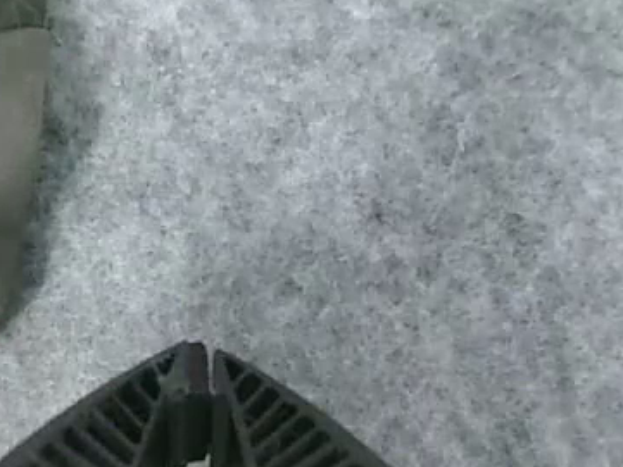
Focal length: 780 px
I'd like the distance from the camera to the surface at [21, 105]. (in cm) 12.7 cm
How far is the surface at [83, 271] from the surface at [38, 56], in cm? 3.9 cm
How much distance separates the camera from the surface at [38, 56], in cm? 12.8 cm
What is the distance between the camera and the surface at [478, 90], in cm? 14.3 cm
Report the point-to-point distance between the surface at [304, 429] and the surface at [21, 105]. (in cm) 7.0 cm
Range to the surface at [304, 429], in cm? 10.9 cm
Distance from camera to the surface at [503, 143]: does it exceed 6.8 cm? yes
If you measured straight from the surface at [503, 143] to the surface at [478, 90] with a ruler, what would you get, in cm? 1.1 cm
